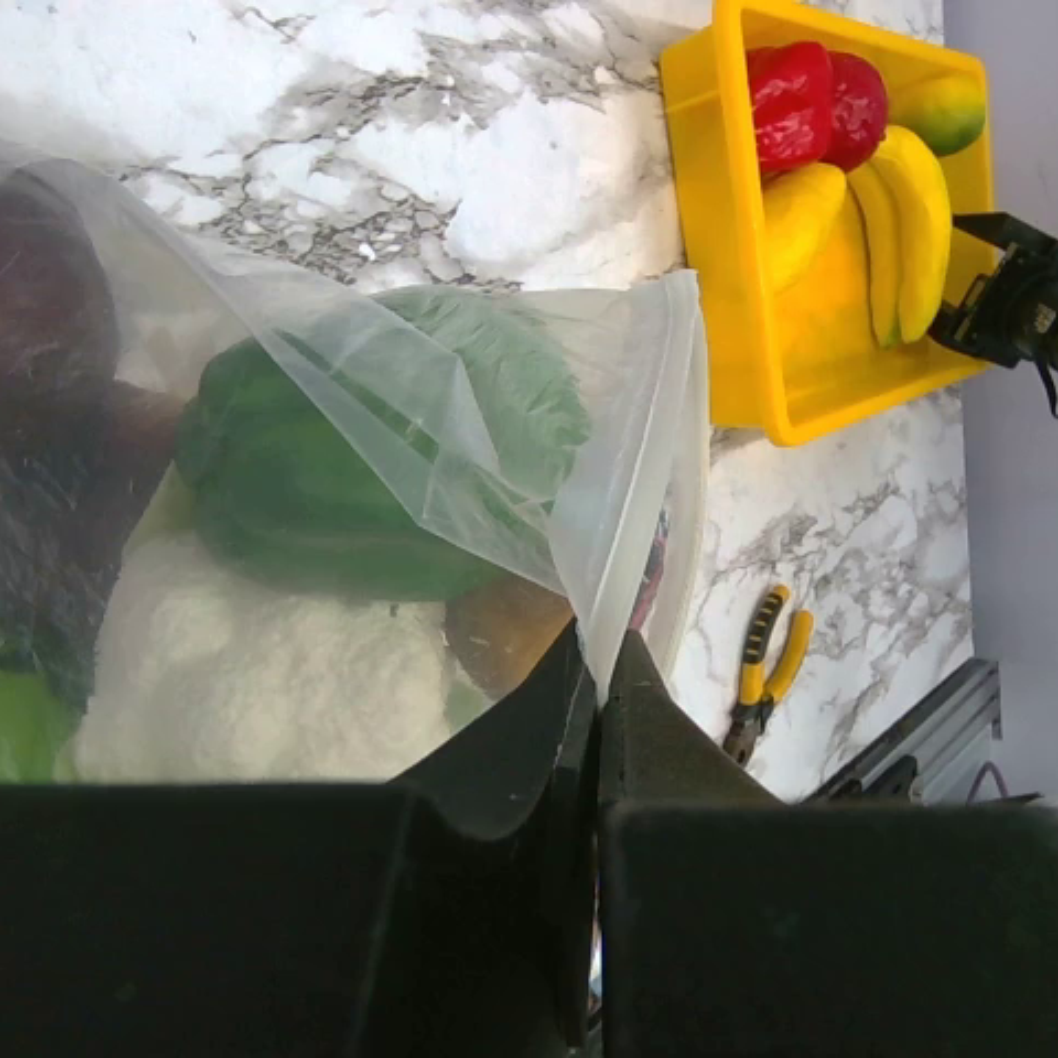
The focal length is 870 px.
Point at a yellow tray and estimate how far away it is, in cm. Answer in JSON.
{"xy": [801, 369], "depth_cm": 61.9}
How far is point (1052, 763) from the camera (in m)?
0.923
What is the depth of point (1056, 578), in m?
0.867
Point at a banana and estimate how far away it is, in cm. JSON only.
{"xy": [904, 159], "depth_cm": 60.6}
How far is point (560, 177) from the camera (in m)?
0.443
